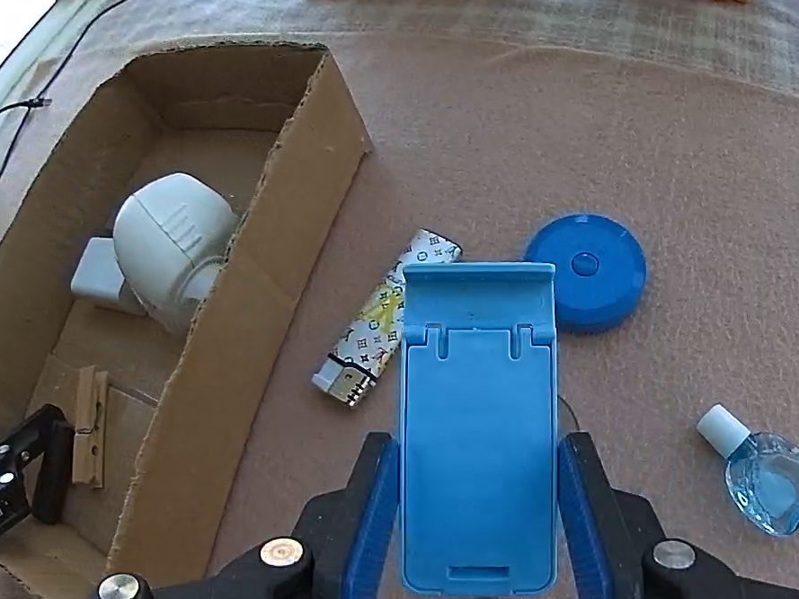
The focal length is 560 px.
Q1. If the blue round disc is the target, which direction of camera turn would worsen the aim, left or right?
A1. Left.

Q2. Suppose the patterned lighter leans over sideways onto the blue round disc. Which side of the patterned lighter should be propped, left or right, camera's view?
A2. Right.

